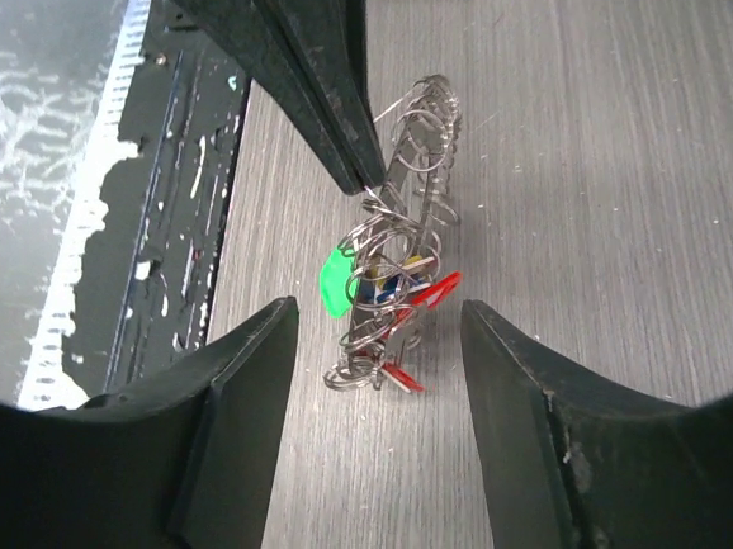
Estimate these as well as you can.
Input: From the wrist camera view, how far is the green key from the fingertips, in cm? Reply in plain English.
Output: Around 5.1 cm, I'd say.
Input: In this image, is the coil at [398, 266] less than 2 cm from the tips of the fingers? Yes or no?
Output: No.
